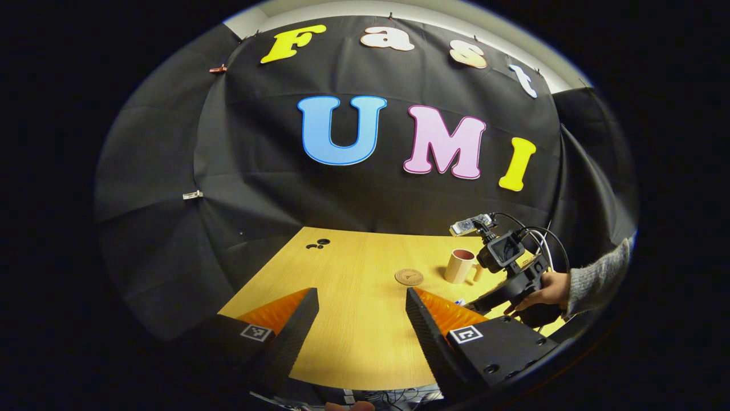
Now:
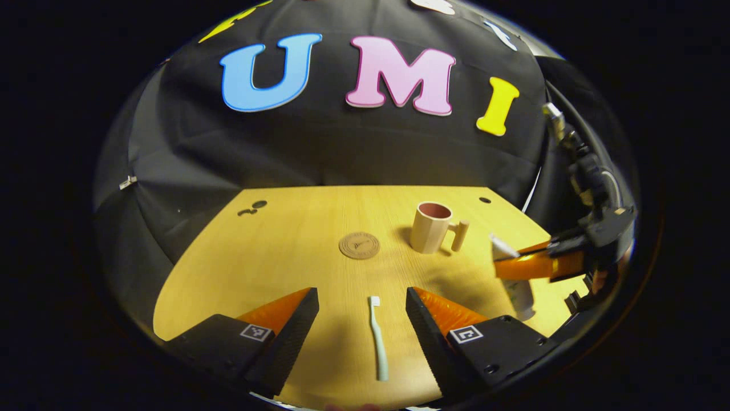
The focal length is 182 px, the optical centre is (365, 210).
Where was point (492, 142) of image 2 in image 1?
[511, 197]
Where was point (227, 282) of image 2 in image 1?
hidden
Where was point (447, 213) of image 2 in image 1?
[472, 256]
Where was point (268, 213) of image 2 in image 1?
[332, 249]
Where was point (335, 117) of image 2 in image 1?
[393, 179]
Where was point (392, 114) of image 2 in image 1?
[435, 179]
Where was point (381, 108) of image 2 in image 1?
[428, 174]
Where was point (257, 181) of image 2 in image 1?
[318, 222]
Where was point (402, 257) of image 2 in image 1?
[438, 286]
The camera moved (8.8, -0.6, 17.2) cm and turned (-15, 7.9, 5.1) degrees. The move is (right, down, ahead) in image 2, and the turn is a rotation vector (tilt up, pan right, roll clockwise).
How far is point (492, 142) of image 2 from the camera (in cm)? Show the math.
In image 1: (511, 197)
Lens distortion: too large to triangulate
Estimated depth ≈ 57.0 cm
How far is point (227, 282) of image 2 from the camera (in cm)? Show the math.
In image 1: hidden, so can't triangulate
Estimated depth ≈ 26.1 cm
